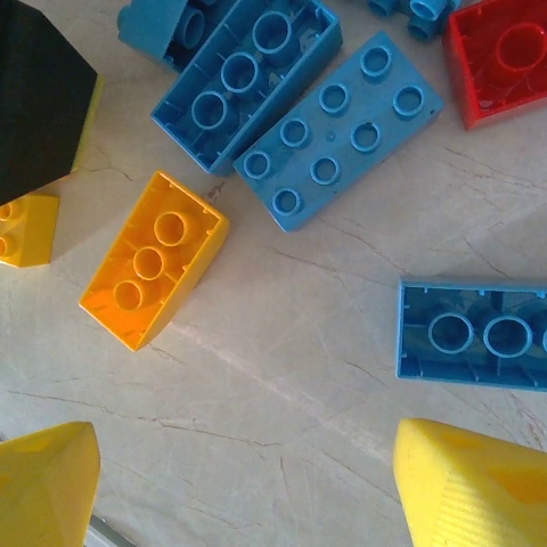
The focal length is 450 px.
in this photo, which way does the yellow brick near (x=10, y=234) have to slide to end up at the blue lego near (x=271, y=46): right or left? right
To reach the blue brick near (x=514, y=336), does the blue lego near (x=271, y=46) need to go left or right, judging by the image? right
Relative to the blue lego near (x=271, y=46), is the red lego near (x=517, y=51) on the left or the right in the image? right
